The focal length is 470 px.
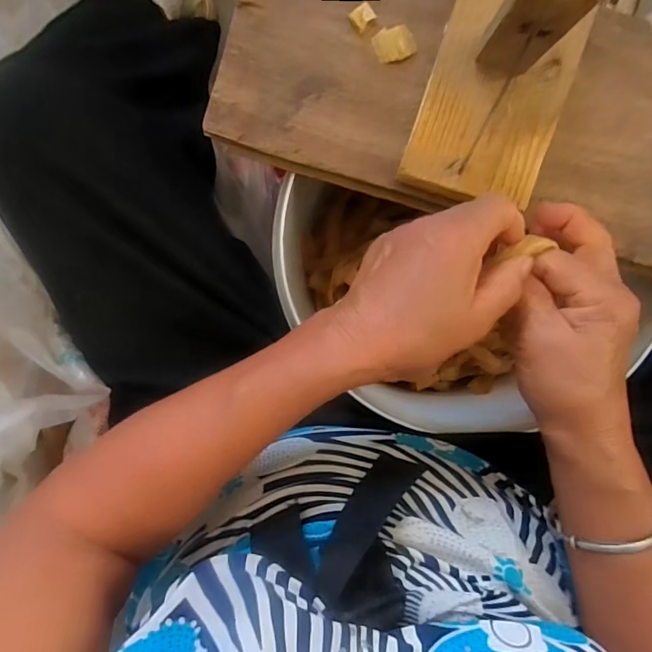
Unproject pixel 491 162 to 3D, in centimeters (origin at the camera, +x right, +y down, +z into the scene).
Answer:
(10.8, -10.7, 30.6)

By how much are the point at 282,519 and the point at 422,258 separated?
0.559ft

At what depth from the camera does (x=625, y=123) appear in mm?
324

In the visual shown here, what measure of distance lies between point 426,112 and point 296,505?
0.868 ft

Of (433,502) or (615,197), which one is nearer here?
(433,502)

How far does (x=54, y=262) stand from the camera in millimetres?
334

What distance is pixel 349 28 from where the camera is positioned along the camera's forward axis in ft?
1.057

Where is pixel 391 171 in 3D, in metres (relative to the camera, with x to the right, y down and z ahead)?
(0.046, -0.108, 0.327)

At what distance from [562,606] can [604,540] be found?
0.174ft

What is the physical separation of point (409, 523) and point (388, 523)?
0.012 m

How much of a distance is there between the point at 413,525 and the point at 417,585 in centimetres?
3.3

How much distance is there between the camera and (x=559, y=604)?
0.279m

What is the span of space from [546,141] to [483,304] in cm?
14.2

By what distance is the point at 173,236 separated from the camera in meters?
0.330

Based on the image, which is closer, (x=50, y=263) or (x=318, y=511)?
(x=318, y=511)

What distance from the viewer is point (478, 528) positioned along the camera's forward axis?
279 millimetres

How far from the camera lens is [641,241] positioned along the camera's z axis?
13.01 inches

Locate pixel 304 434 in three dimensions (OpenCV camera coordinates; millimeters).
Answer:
(-16, 79, 341)

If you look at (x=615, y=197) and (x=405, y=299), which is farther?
(x=615, y=197)

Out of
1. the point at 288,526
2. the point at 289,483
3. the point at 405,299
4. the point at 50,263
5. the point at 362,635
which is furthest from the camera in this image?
the point at 50,263

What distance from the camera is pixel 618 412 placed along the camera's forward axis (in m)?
0.258

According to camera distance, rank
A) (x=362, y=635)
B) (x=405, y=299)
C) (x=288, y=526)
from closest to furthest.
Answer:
(x=362, y=635) → (x=405, y=299) → (x=288, y=526)

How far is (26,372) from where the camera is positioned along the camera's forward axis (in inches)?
13.62
